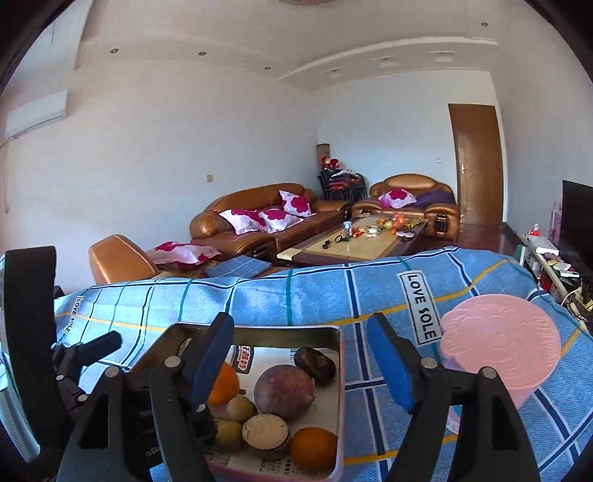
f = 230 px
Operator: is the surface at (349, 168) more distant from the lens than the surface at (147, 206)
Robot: Yes.
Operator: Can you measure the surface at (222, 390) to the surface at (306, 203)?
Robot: 3.16 m.
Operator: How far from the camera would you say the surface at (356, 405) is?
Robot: 0.17 m.
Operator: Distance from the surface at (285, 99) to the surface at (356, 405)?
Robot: 4.36 m.
